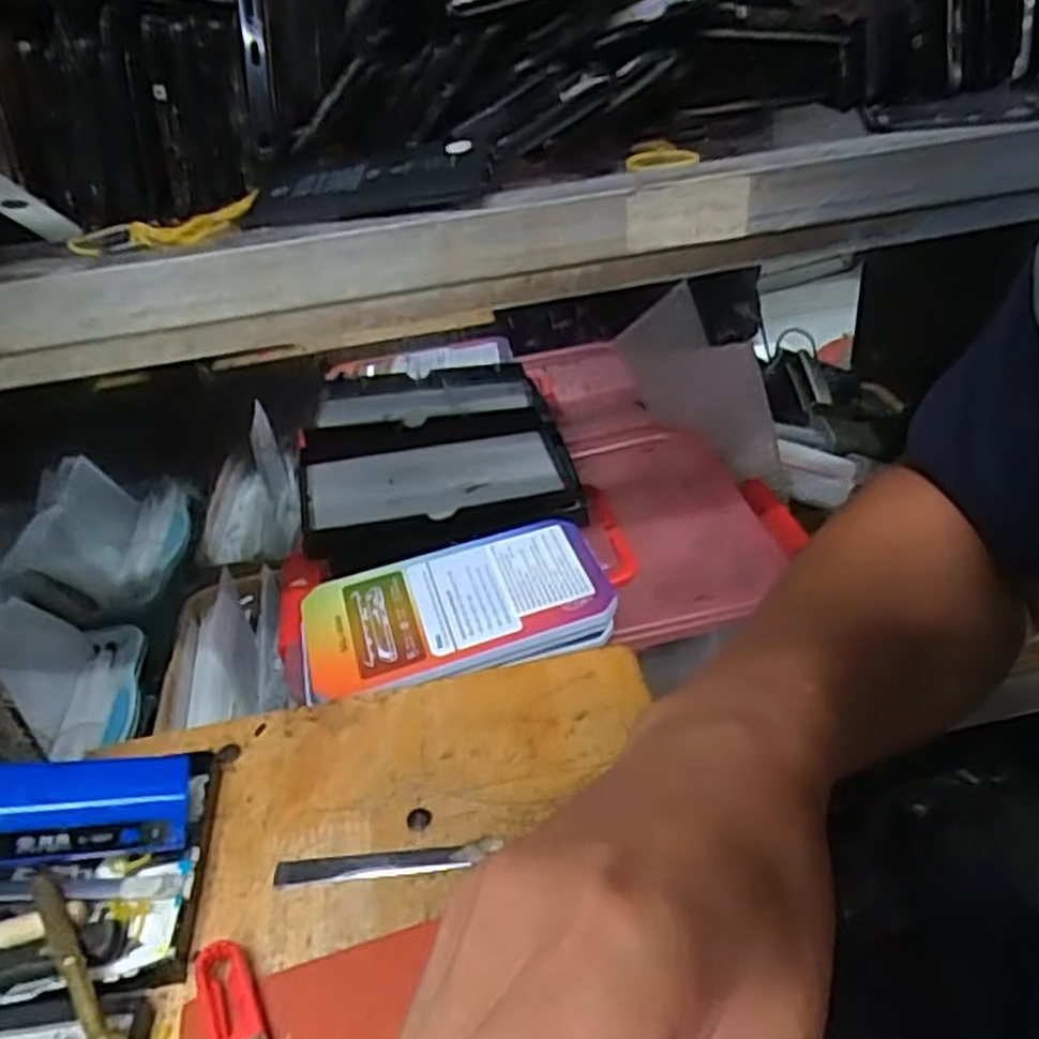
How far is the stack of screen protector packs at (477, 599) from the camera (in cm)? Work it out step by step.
Opposite edges: (301, 641), (607, 575)
Real span: about 18.6 cm
Span in the image = sqrt((607 - 301)^2 + (641 - 575)^2) = 313 px
Focal length: about 850 px
Distance from the camera = focal length * real span / span in the image = 850 * 18.6 / 313 = 50.5 cm
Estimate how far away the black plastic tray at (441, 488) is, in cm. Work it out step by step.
Opposite edges: (302, 503), (577, 475)
Real span: about 19.4 cm
Span in the image = sqrt((577 - 302)^2 + (503 - 475)^2) = 276 px
Distance from the camera = focal length * real span / span in the image = 850 * 19.4 / 276 = 59.7 cm
